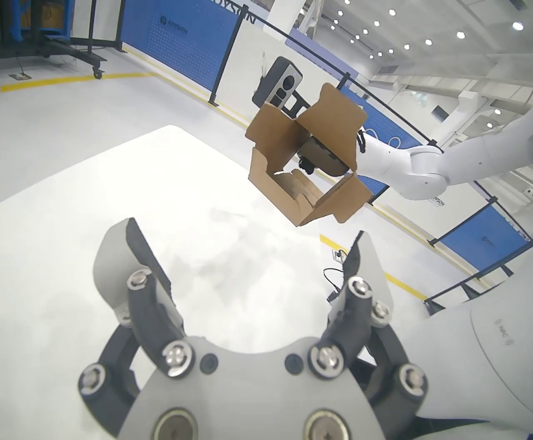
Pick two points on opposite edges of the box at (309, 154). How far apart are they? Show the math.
Actual span ≈ 9.6 cm
Edge pixels: (251, 158), (355, 151)
Span in the image = √((355 − 251)² + (158 − 151)²) = 104 px
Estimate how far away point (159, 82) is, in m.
2.53
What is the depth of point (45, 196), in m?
0.29
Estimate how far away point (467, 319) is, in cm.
31.0
